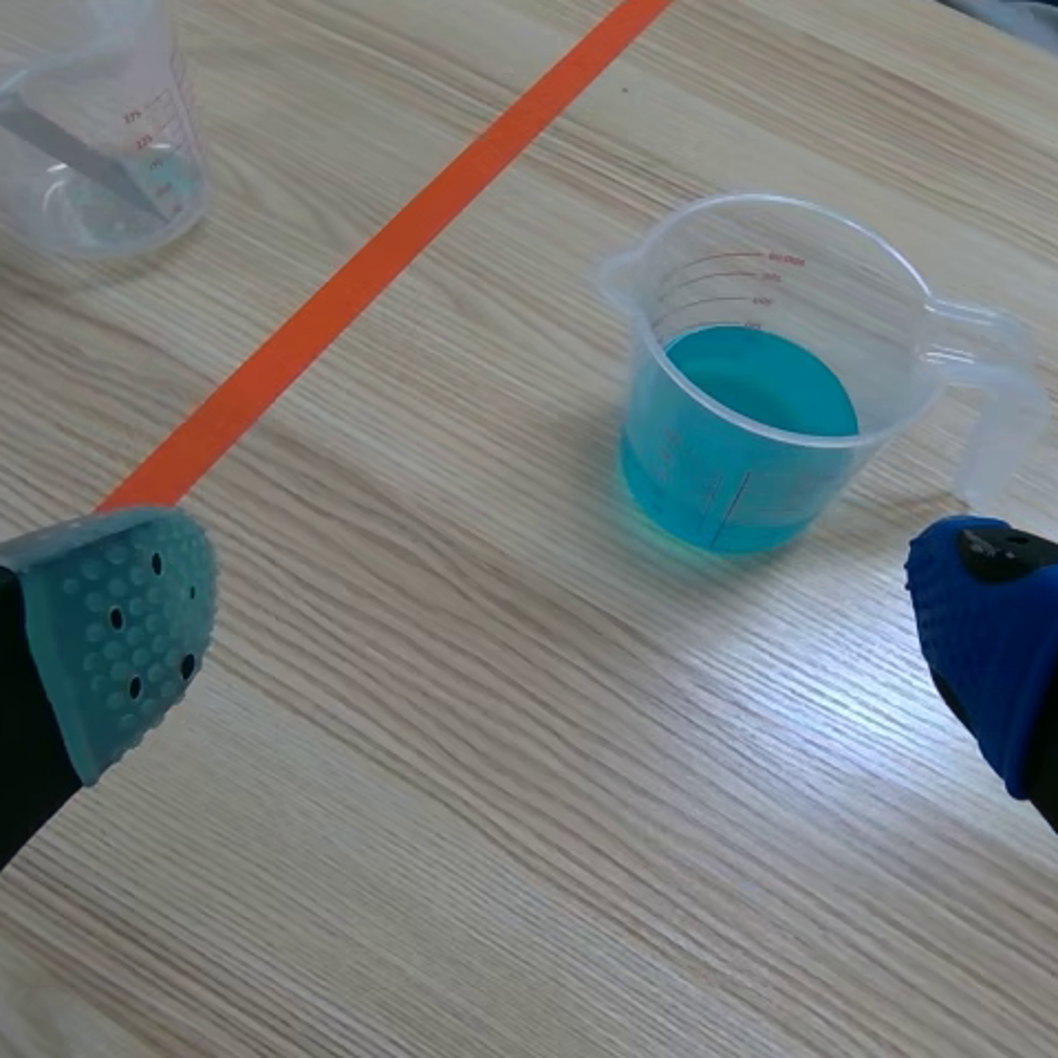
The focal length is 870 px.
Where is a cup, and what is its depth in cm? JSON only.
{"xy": [770, 378], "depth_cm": 29.6}
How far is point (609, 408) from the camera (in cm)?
32.6
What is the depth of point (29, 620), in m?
0.08
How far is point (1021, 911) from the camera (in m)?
0.26
